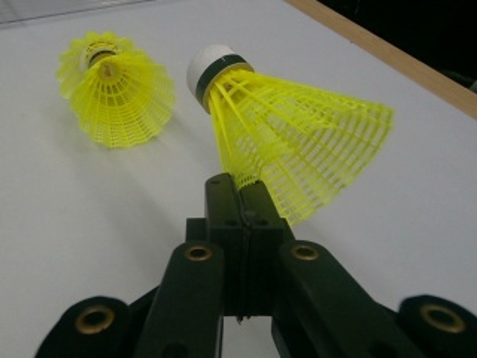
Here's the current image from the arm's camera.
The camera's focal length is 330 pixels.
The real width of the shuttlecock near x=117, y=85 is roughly 0.062 metres.
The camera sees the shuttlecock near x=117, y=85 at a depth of 0.247 metres.
